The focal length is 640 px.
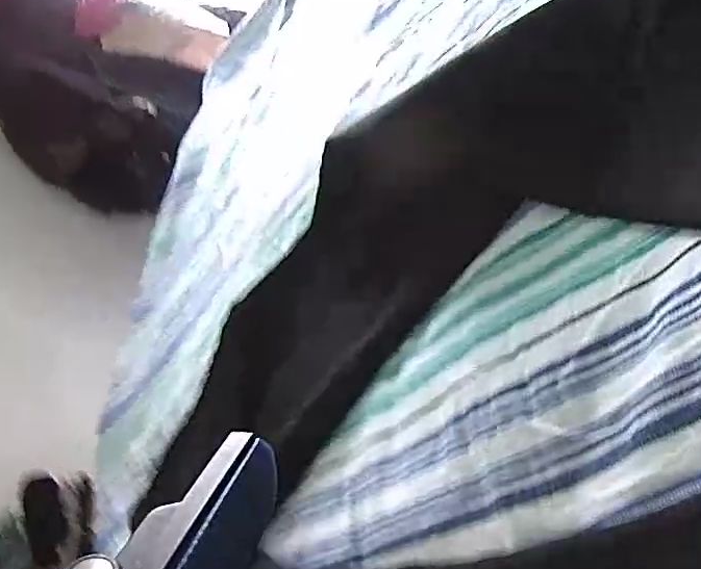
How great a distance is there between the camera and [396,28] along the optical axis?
1.894 ft

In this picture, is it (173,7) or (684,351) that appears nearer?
(684,351)

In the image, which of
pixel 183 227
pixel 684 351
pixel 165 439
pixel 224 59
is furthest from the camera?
pixel 224 59

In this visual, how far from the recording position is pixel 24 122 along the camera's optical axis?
2228mm

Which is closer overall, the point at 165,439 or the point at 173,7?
the point at 165,439

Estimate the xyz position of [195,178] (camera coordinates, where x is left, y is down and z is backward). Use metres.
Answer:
(0.307, -0.201, -1.216)

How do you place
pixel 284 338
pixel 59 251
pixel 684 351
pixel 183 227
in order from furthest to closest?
pixel 59 251 > pixel 183 227 > pixel 284 338 > pixel 684 351

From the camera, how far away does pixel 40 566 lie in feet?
4.54

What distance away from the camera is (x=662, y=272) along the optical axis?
0.18 metres

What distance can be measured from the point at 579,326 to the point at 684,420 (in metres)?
0.06

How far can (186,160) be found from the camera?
1352 millimetres

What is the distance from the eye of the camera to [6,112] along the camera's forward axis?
2.21m

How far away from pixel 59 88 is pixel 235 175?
163.1 cm

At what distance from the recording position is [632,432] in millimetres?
176

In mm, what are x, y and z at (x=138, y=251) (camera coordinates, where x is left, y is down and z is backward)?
(872, -127, -2516)

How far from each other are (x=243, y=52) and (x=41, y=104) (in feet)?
3.87

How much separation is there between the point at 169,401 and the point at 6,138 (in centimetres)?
209.1

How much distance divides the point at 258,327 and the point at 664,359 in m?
0.34

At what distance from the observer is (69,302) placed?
220.1 centimetres

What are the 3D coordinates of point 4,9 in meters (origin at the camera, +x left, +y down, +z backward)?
(1.321, -0.959, -1.955)

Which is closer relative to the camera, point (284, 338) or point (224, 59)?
point (284, 338)

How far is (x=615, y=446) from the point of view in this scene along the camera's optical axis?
0.18 meters

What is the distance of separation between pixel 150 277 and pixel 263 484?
1.12 meters
